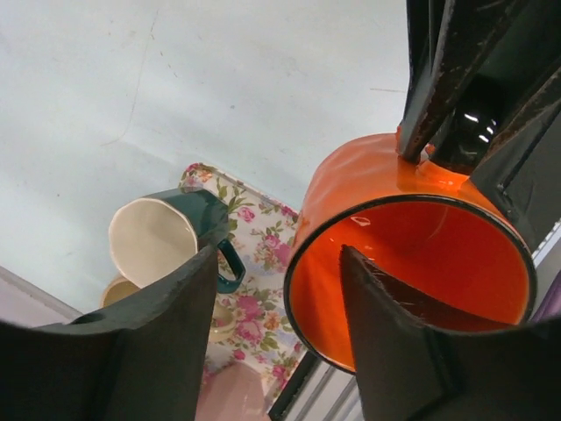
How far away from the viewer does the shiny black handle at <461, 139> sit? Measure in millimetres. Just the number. 106
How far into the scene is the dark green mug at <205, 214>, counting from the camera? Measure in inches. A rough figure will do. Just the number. 12
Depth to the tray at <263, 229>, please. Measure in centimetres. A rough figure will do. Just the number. 38
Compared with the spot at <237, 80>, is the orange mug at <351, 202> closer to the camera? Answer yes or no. Yes
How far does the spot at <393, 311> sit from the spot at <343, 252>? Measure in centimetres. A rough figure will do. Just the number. 6
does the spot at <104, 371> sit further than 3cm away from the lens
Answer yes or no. Yes
